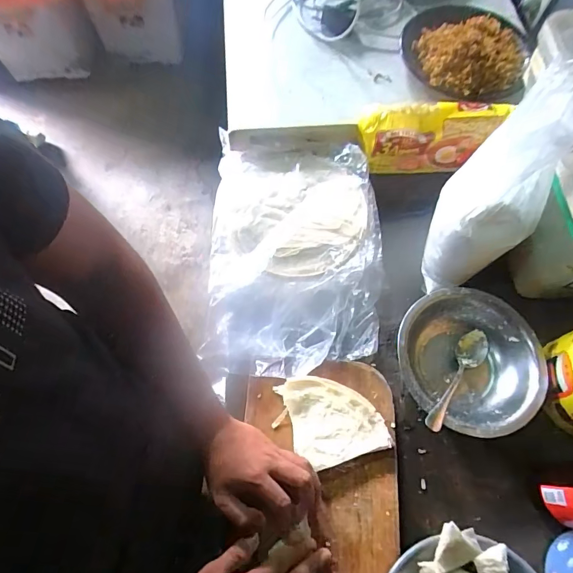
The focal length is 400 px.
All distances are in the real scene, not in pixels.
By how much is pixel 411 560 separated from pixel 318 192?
0.490 meters

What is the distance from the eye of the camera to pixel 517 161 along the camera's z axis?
436 millimetres

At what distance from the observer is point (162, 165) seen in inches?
73.36

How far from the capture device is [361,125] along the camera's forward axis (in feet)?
2.043

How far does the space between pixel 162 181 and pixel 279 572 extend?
1.642m

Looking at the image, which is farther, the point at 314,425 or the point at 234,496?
the point at 314,425

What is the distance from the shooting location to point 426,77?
683 millimetres

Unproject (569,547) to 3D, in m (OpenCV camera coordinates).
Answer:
(0.310, 0.286, 0.441)

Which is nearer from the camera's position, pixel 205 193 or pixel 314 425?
pixel 314 425

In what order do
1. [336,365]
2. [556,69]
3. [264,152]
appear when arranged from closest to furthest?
[556,69] → [336,365] → [264,152]

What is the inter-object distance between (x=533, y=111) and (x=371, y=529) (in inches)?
18.87

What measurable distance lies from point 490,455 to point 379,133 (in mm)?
463

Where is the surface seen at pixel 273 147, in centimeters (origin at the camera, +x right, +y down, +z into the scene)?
(-2.3, -22.9, 66.0)

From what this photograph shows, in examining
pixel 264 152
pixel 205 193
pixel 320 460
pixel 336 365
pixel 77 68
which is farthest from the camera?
pixel 77 68

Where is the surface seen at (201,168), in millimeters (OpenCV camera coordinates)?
(-374, -519, 1747)

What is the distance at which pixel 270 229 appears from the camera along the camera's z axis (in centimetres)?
60.0

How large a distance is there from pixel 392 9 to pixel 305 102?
0.311 m

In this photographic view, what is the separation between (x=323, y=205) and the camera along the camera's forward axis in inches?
23.97

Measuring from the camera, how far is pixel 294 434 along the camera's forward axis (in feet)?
1.629

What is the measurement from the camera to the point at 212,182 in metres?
1.661

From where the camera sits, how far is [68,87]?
1.917m

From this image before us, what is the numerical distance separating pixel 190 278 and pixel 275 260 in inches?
38.80

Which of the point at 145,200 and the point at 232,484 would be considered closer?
the point at 232,484
